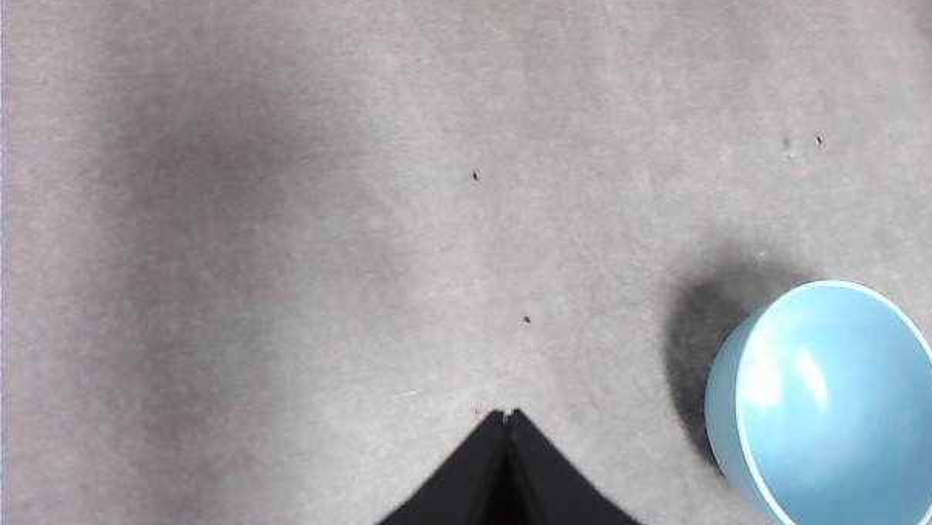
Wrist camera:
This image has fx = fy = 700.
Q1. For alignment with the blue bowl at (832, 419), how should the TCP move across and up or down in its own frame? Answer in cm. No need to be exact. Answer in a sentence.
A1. In gripper coordinates, pointing the fingers straight at the blue bowl at (832, 419) calls for a shift of 17 centimetres to the right and 12 centimetres down.

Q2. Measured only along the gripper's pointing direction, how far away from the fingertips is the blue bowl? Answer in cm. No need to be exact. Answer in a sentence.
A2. The fingertips would draw even with the blue bowl after a forward move of 21 centimetres.

